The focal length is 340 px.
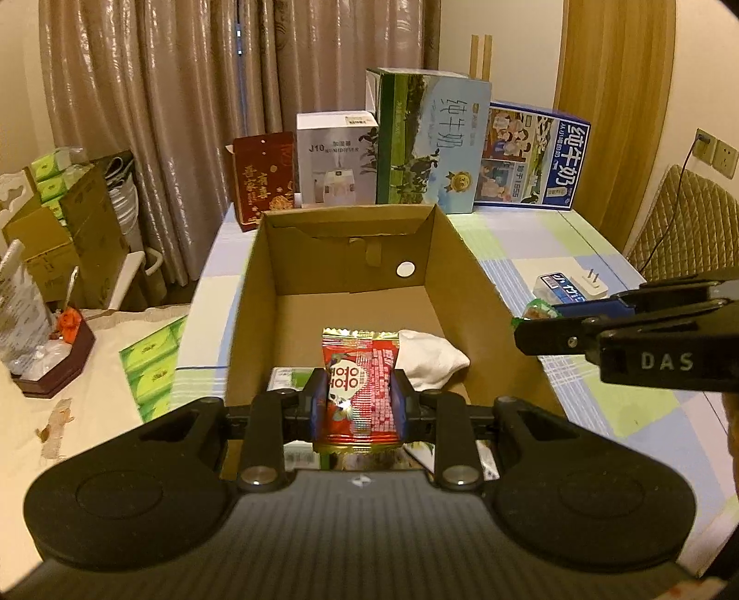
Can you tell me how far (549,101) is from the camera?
0.661 meters

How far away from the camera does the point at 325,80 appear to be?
1241 mm

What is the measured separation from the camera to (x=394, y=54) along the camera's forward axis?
122.9 centimetres

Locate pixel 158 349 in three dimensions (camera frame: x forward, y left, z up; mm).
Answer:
(609, 413, -116)

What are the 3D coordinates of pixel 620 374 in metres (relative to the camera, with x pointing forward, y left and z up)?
(0.106, -0.103, -0.033)

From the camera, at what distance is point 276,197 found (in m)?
0.586

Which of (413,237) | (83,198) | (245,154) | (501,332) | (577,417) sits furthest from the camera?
(83,198)

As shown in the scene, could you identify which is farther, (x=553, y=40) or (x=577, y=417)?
(x=553, y=40)

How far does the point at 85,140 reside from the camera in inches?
45.34

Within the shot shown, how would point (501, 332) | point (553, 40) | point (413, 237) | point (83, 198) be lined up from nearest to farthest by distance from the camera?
point (501, 332)
point (413, 237)
point (553, 40)
point (83, 198)

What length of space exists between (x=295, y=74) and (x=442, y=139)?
98.4cm

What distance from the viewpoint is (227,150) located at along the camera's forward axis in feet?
1.699

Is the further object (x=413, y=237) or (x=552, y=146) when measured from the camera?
(x=552, y=146)

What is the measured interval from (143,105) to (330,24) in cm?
85.1

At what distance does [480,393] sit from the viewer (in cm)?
31.4

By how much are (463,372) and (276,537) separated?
336 mm

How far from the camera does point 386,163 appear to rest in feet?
1.874

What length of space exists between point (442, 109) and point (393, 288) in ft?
1.055

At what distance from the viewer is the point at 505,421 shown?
3.20 inches

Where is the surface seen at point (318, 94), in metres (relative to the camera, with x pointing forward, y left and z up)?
(1.277, 0.179, 0.834)

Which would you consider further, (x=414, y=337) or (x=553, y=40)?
(x=553, y=40)

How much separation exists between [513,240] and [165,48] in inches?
58.04

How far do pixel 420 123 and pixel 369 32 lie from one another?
1.012 meters
